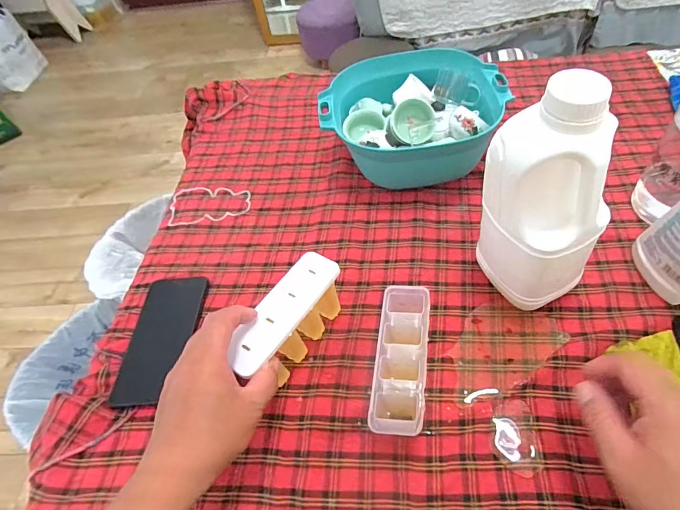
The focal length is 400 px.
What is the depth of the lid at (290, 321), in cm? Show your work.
Edge pixels: (338, 265), (240, 377)
True span parallel to the image plane ~ 16.5 cm
Span in the image = sqrt((338 - 240)**2 + (377 - 265)**2) = 149 px
Distance from the camera = focal length * true span / span in the image = 400 * 16.5 / 149 = 44.3 cm
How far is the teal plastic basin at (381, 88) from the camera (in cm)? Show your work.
Edge pixels: (317, 98), (514, 98)
True span parallel to the image plane ~ 30.2 cm
Span in the image = 514 - 317 = 197 px
Distance from the camera = focal length * true span / span in the image = 400 * 30.2 / 197 = 61.3 cm
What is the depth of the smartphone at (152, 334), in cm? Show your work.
Edge pixels: (183, 278), (135, 407)
True span parallel to the image plane ~ 16.9 cm
Span in the image = sqrt((183 - 135)**2 + (407 - 278)**2) = 138 px
Distance from the camera = focal length * true span / span in the image = 400 * 16.9 / 138 = 49.0 cm
